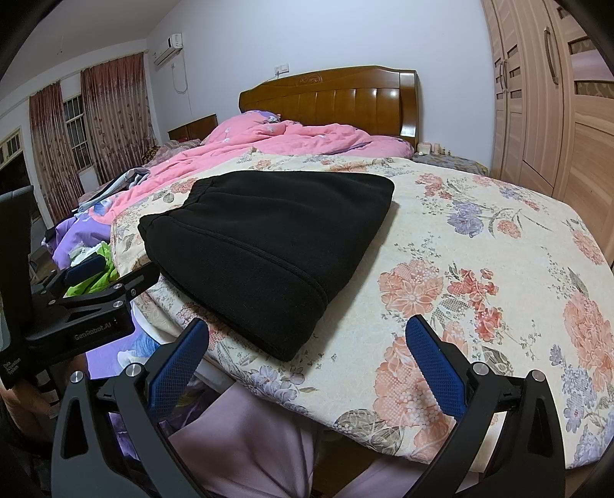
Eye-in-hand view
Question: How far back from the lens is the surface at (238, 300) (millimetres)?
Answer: 162 millimetres

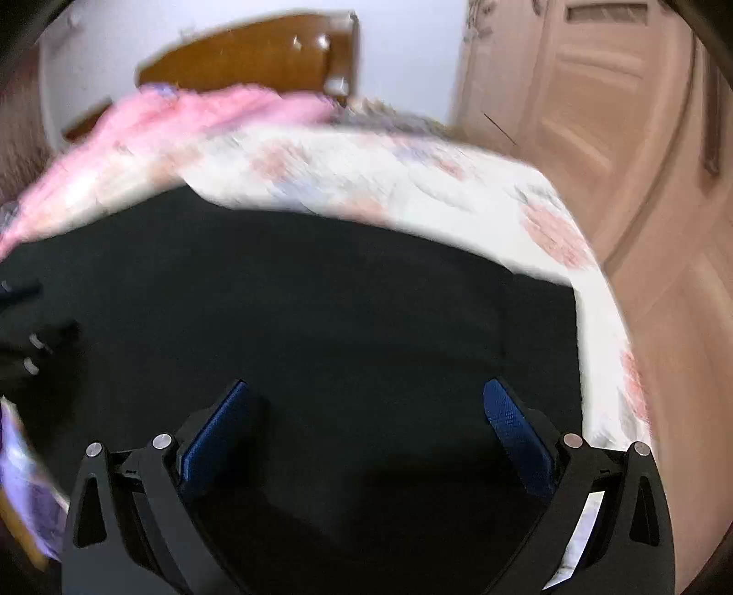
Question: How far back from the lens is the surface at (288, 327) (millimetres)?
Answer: 143 millimetres

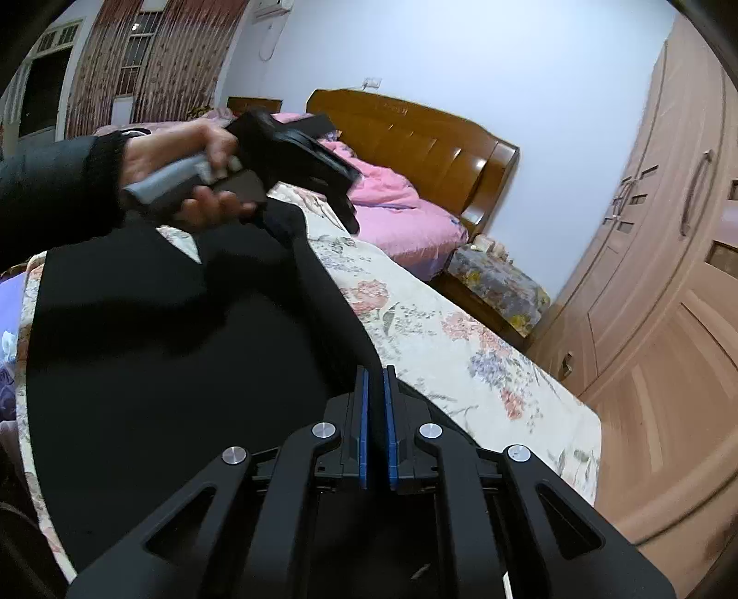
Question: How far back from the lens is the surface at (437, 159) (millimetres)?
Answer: 1486 millimetres

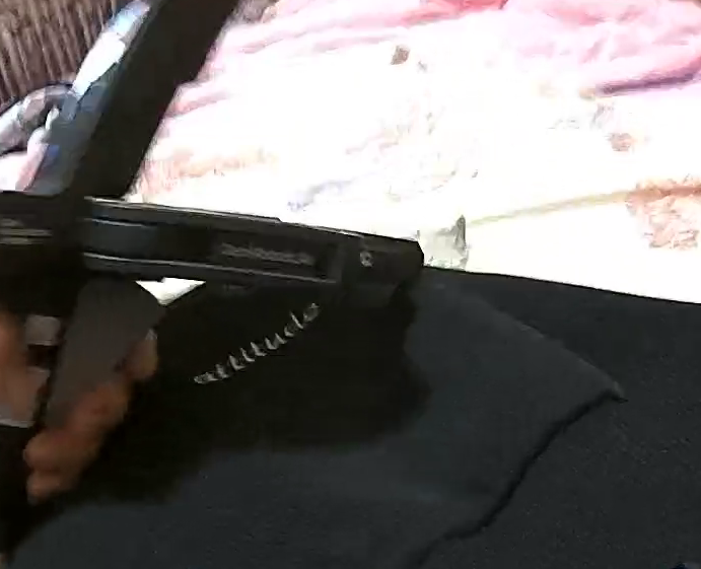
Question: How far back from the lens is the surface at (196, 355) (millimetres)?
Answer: 251 millimetres

